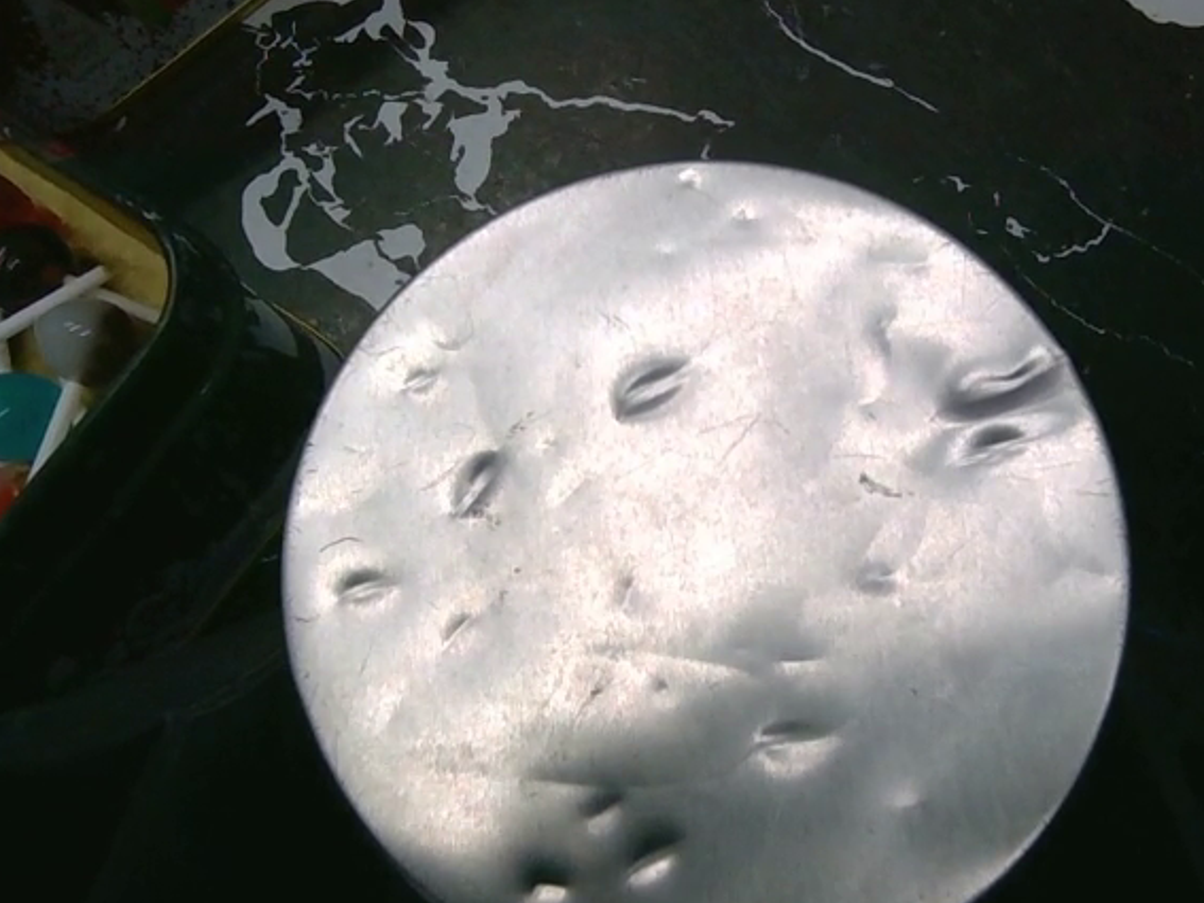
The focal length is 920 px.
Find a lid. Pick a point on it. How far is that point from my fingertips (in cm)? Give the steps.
Where the fingertips would meet: at (709, 556), depth ≈ 14.9 cm
Lid: at (706, 553), depth ≈ 7.8 cm
Ahead = object depth - fingertip depth = 7.8 - 14.9 = -7.1 cm
Right of the fingertips ≈ 0.1 cm
Down from the fingertips ≈ -0.9 cm
Total distance = √(ahead² + right² + down²) = √((-7.1)² + 0.1² + (-0.9)²) = 7.2 cm
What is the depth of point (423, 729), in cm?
7.7
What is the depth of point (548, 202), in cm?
9.0
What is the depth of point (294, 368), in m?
0.136
